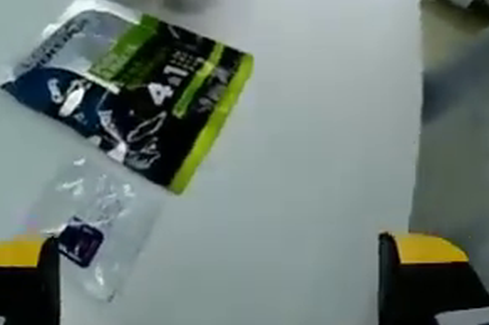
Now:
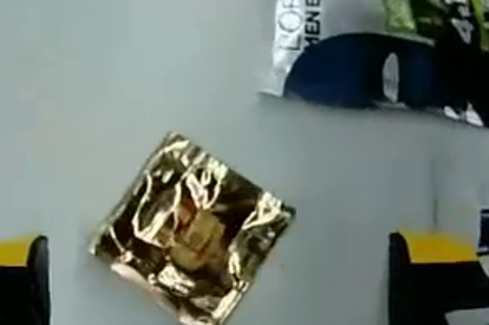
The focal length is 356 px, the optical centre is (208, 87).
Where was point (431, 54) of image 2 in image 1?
[108, 99]
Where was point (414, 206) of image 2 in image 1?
[30, 185]
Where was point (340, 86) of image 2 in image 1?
[33, 95]
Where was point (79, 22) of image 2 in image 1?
out of view
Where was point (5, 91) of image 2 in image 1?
out of view
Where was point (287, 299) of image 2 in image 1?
out of view
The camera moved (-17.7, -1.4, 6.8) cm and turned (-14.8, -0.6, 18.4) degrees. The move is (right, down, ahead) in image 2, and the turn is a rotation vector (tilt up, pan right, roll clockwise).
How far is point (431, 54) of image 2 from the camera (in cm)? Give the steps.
Match in image 1: (108, 99)
Lens distortion: too large to triangulate
Estimated depth ≈ 15.5 cm
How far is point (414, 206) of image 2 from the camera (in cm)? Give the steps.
Match in image 1: (30, 185)
Lens distortion: too large to triangulate
Estimated depth ≈ 13.0 cm
